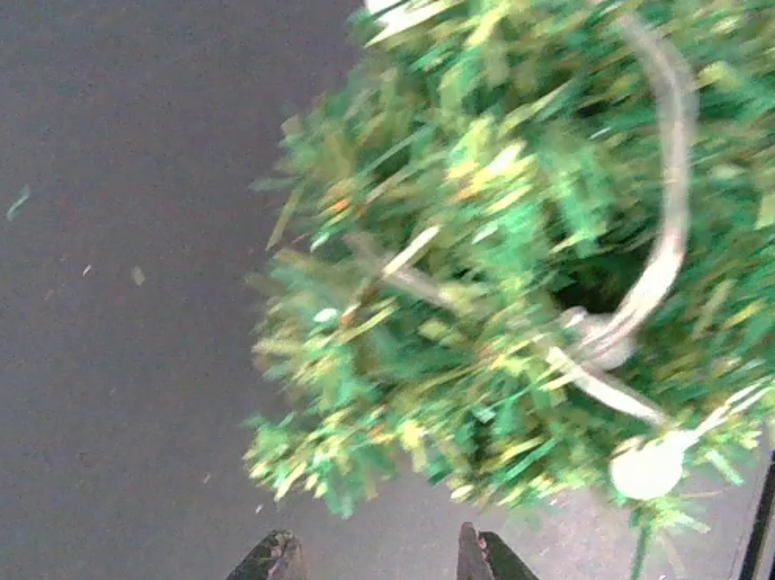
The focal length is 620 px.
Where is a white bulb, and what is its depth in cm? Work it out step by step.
Location: (647, 471)
Endpoints: (610, 474), (683, 462)
Size in pixels = sqrt((683 - 610)^2 + (474 - 462)^2) = 74 px
Actual size ≈ 1.7 cm
Distance from the camera = focal length * actual size / size in pixels = 620 * 1.7 / 74 = 14.2 cm
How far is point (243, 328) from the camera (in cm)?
35.4
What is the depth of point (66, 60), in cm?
38.0
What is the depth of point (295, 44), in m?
0.404
